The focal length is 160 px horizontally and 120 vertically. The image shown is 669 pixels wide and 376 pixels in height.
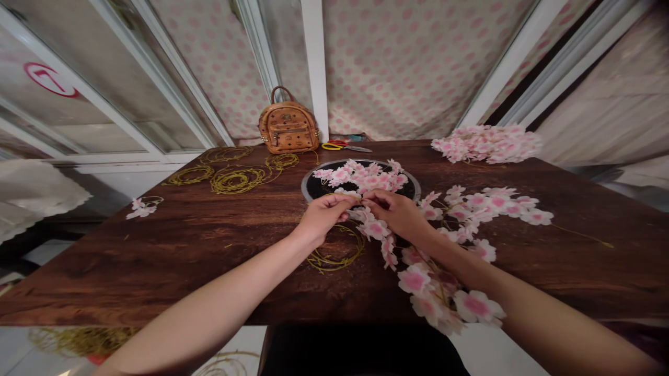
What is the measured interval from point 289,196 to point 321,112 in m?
0.441

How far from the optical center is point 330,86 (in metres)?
0.626

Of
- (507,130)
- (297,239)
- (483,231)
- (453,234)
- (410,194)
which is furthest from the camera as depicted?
(507,130)

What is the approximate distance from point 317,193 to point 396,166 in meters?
0.244

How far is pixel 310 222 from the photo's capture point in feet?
0.799

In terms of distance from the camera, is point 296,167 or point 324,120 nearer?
point 296,167

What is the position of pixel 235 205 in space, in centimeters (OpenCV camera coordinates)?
(-22.4, 6.3, 40.1)

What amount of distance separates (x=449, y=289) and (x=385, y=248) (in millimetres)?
94

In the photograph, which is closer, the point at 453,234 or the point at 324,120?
the point at 453,234

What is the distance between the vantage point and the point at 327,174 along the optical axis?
43.4 centimetres

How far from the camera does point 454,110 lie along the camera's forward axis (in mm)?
694

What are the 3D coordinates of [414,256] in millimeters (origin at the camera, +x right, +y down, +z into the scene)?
(136, 146, 253)

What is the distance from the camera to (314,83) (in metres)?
0.529

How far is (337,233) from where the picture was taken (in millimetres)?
317

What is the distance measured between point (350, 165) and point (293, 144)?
24.0 centimetres

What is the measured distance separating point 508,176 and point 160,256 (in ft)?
2.790

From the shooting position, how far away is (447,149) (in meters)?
0.507

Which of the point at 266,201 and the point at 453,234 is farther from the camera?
the point at 266,201

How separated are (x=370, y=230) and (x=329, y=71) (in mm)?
722

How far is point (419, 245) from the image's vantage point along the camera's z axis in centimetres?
22.7

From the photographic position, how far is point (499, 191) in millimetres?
349

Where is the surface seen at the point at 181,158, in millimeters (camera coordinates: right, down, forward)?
(-740, -185, 831)

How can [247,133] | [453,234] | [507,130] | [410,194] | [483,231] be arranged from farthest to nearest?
[247,133]
[507,130]
[410,194]
[483,231]
[453,234]
